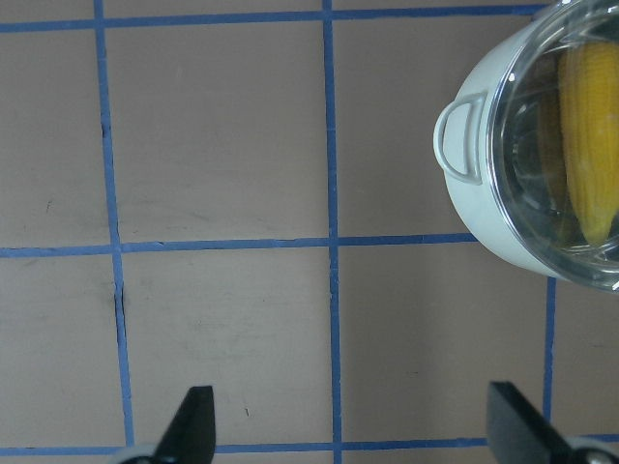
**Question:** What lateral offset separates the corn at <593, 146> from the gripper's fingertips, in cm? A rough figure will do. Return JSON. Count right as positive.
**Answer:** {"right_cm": 24}

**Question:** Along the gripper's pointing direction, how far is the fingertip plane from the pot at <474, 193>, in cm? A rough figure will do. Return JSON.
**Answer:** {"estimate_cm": 25}

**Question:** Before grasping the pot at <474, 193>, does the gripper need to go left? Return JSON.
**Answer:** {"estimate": false}

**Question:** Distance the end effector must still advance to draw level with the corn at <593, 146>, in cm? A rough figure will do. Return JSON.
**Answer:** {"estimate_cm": 24}

